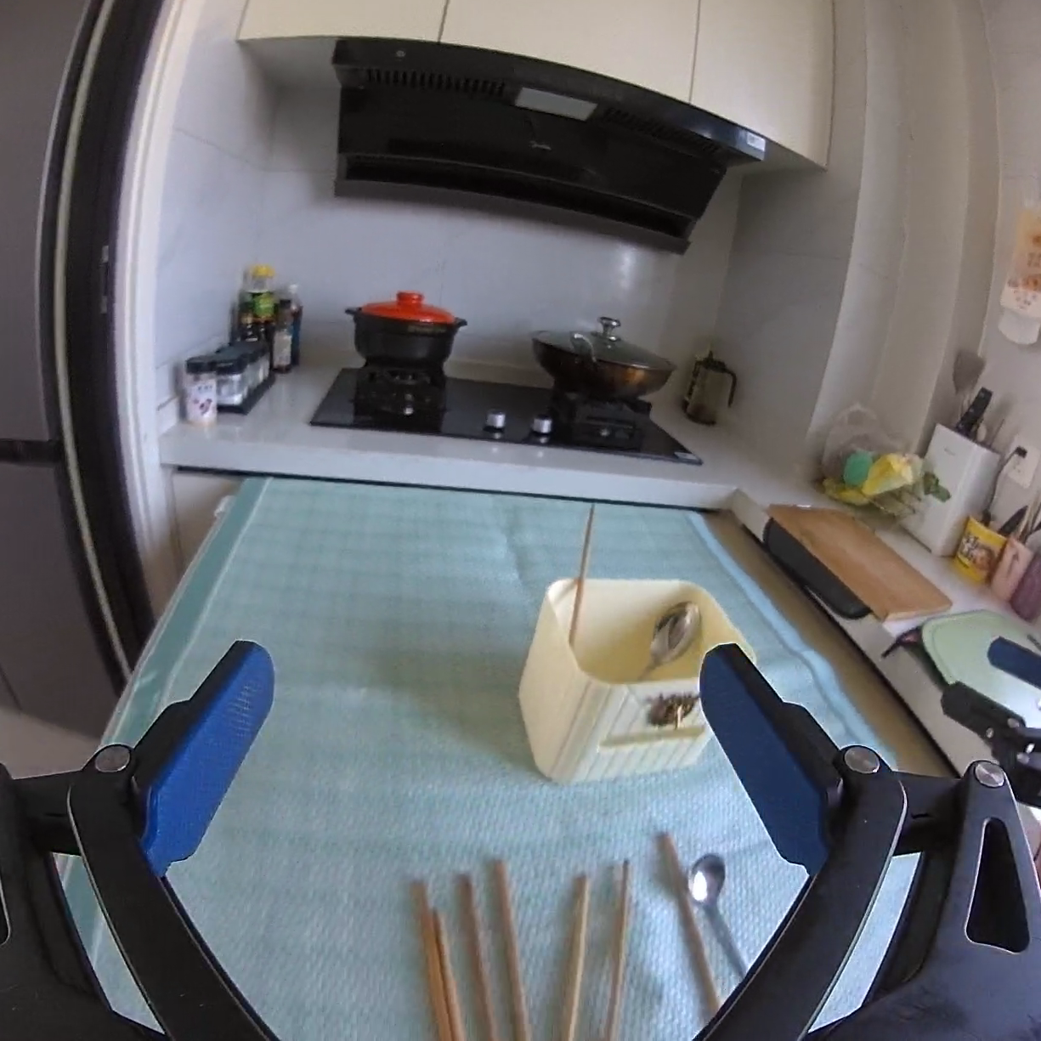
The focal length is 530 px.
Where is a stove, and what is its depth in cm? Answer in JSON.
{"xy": [371, 398], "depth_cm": 99.2}
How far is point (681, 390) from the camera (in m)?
1.428
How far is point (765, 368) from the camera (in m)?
1.137
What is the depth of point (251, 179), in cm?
95.1
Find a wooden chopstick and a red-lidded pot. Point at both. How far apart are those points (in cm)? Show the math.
Wooden chopstick: at (664, 840), depth ≈ 33.8 cm
Red-lidded pot: at (404, 329), depth ≈ 94.8 cm
Gap across the image ≈ 65.9 cm
Depth gap = 94.8 − 33.8 = 61.0 cm
Total distance = √(gap across the image² + depth gap²) = √(65.9² + 61.0²) = 89.8 cm
